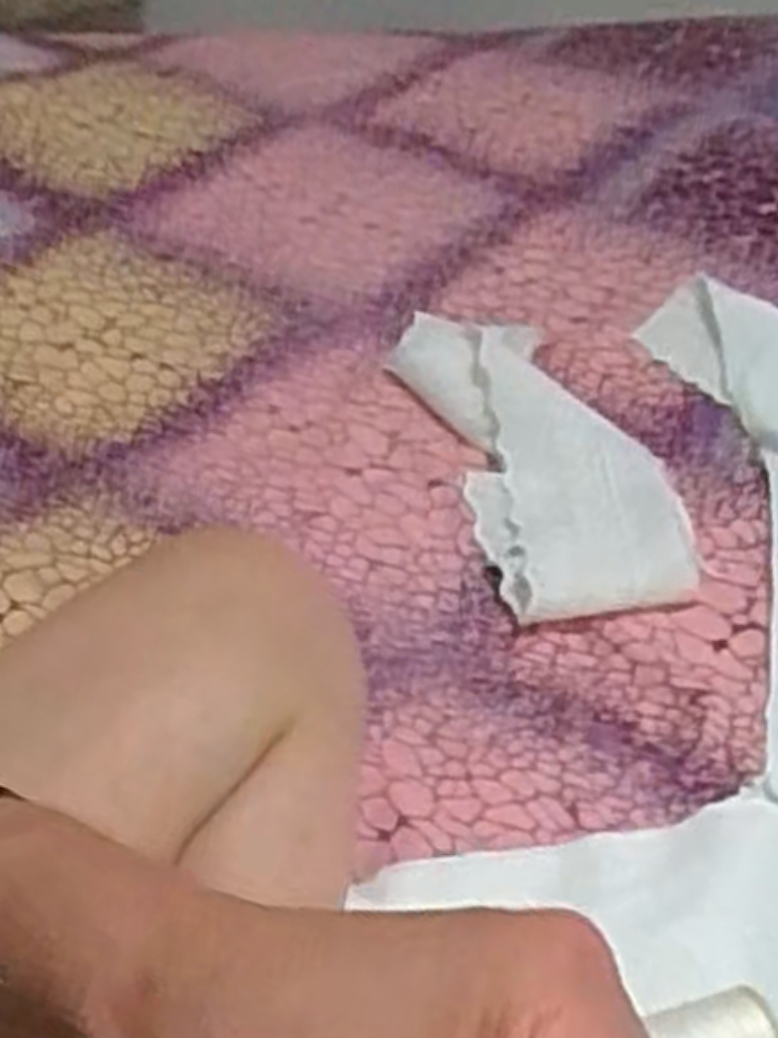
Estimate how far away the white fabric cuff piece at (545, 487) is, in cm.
75.9
